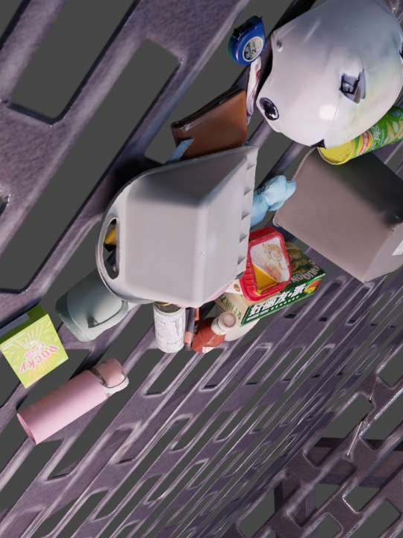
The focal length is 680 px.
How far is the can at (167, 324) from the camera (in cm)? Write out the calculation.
Edge pixels: (169, 303), (169, 353)
True size ≈ 9.3 cm
Apparent size = 353 - 303 = 50 px
Depth = focal length * true size / apparent size = 680 * 9.3 / 50 = 126.5 cm
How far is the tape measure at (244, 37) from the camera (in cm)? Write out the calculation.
Edge pixels: (248, 18), (248, 65)
True size ≈ 6.1 cm
Apparent size = 65 - 18 = 47 px
Depth = focal length * true size / apparent size = 680 * 6.1 / 47 = 88.3 cm
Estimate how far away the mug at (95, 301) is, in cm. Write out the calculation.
Edge pixels: (68, 329), (111, 291)
True size ≈ 8.6 cm
Apparent size = sqrt((111 - 68)^2 + (329 - 291)^2) = 57 px
Depth = focal length * true size / apparent size = 680 * 8.6 / 57 = 102.6 cm
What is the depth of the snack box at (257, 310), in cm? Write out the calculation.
Edge pixels: (237, 324), (314, 262)
True size ≈ 19.8 cm
Apparent size = sqrt((314 - 237)^2 + (324 - 262)^2) = 99 px
Depth = focal length * true size / apparent size = 680 * 19.8 / 99 = 136.0 cm
